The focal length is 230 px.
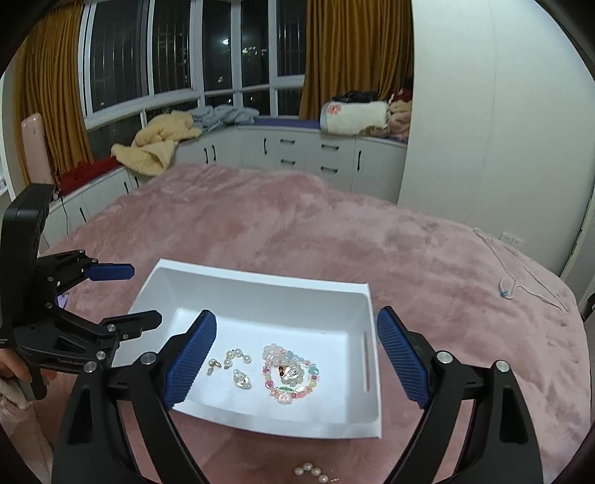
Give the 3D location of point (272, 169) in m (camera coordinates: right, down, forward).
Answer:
(-0.211, -0.650, 1.816)

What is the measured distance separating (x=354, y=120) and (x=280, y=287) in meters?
1.317

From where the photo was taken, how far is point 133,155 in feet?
3.627

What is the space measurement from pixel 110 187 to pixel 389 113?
1797mm

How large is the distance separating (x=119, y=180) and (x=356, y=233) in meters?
1.429

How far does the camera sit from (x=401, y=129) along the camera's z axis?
1.167 metres

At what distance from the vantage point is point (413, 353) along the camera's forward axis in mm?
80

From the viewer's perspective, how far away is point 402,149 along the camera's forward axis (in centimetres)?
118.6

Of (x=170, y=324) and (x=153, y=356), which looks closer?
(x=153, y=356)

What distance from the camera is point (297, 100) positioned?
1976mm

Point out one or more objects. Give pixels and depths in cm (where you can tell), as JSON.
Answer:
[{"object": "cord", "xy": [502, 264]}, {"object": "beaded bracelet", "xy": [292, 376]}, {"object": "pearl earrings", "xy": [227, 359], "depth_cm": 28.2}, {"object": "storage bin", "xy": [260, 287], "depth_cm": 27.7}, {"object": "crystal pendant", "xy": [243, 379], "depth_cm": 25.9}, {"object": "bed", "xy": [335, 231], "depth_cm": 50.0}]

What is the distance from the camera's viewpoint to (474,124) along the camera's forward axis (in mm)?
667

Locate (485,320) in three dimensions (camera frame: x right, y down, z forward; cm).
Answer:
(34.0, 13.2, 29.3)

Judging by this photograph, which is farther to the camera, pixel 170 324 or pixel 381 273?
pixel 381 273

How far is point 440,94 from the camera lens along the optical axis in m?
0.678

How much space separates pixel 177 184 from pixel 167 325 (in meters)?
0.654

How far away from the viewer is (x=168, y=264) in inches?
10.98

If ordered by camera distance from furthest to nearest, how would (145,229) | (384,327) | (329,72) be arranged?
(329,72) > (145,229) > (384,327)
